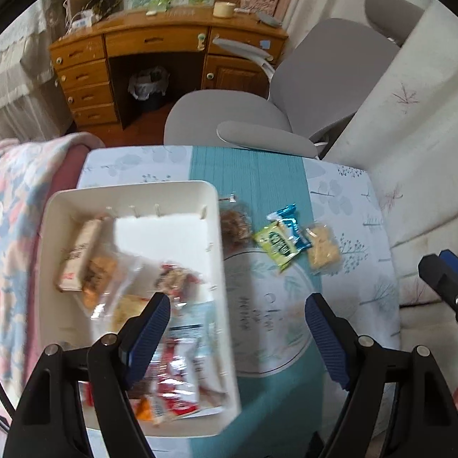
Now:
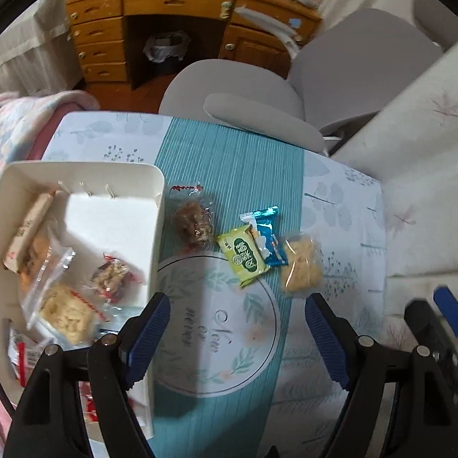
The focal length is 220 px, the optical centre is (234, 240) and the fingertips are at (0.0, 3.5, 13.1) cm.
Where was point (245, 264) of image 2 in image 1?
[280, 251]
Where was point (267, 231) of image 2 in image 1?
[291, 223]
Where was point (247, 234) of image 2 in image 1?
[277, 228]
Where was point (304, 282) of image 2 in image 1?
[328, 258]
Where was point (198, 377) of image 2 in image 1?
[259, 357]
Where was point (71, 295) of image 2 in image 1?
[140, 301]
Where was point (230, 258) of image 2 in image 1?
[268, 249]
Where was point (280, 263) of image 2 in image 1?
[306, 247]
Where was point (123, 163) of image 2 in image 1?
[172, 182]
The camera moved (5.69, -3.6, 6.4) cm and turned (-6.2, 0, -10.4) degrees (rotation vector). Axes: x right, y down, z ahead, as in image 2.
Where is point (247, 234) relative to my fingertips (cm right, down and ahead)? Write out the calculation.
Match in image 1: (277, 228)
Lens distortion: small
Without the rotation = (277, 228) rotated by (6.2, 0, 10.4) degrees = (281, 212)
Parallax in x = 281 - 247 = 34 px
Pixels from centre = 281 - 234 = 47 px
Depth = (focal length * move right - pixels from centre * move ahead) / parallax = (220 * 5.69 - 47 * 6.4) / 34 = (1251.8 - 300.8) / 34 = 951 / 34 = 28.0 cm
Right of the camera = (x - centre x) * depth / focal length = (247 - 234) * 28.0 / 220 = 1.7 cm
Down from the camera = (y - centre y) * depth / focal length = (234 - 240) * 28.0 / 220 = -0.8 cm
Offset = (right, down, depth) - fingertips = (1.7, -0.8, 28.0) - (0.0, 3.5, 13.1) = (1.7, -4.3, 14.9) cm
Would closing now pinch that exact spot? no
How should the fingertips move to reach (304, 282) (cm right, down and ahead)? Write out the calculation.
Match in image 1: (328, 258)
Lens distortion: small
Without the rotation = (328, 258) rotated by (6.2, 0, 10.4) degrees = (325, 251)
Parallax in y = 251 - 282 = -31 px
Pixels from centre = 251 - 240 = 11 px
Depth = (focal length * move down - pixels from centre * move ahead) / parallax = (220 * (-3.6) - 11 * 6.4) / (-31) = (-792 - 70.4) / (-31) = -862.4 / (-31) = 27.8 cm
Right of the camera: about 9.3 cm
Down from the camera: about 5.7 cm
Offset = (right, down, depth) - fingertips = (9.3, 5.7, 27.8) - (0.0, 3.5, 13.1) = (9.3, 2.2, 14.7) cm
Would closing now pinch that exact spot? no
